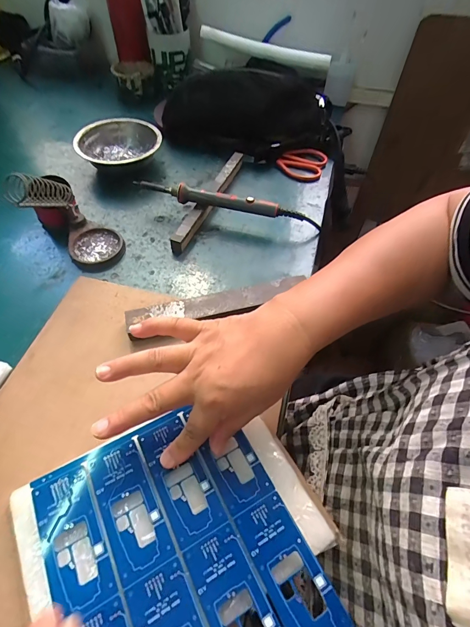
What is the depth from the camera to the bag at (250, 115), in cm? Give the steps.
Edges: (164, 103), (336, 131)
Real size across the line of sight ≈ 27.6 cm
Size in the image = sqrt((336 - 164)^2 + (131 - 103)^2) = 174 px
Focal length ≈ 340 px
Depth = focal length * real size / size in the image = 340 * 27.6 / 174 = 53.9 cm
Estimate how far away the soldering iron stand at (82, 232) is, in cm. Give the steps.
Edges: (16, 173), (113, 263)
Real size across the line of sight ≈ 16.1 cm
Size in the image = sqrt((113 - 16)^2 + (263 - 173)^2) = 132 px
Depth = focal length * real size / size in the image = 340 * 16.1 / 132 = 41.5 cm
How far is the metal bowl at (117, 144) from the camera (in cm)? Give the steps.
Edges: (74, 150), (162, 137)
Real size across the line of sight ≈ 14.1 cm
Size in the image = sqrt((162 - 74)^2 + (150 - 137)^2) = 89 px
Depth = focal length * real size / size in the image = 340 * 14.1 / 89 = 53.9 cm
